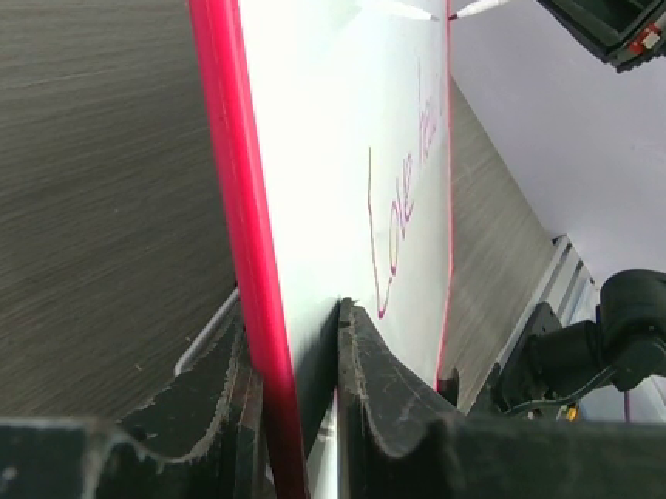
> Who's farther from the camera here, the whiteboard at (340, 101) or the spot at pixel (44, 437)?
whiteboard at (340, 101)
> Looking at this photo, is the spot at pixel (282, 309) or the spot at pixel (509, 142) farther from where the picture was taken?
spot at pixel (509, 142)
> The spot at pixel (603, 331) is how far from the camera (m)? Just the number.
0.526
